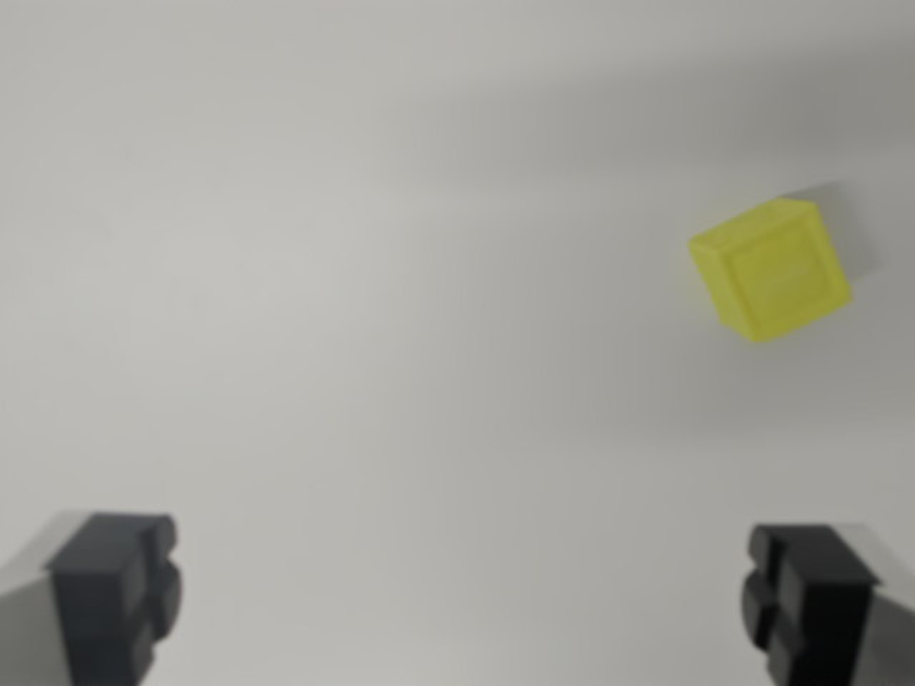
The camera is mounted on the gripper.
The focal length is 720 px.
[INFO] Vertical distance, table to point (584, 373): 0.000 m
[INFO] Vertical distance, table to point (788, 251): 0.046 m
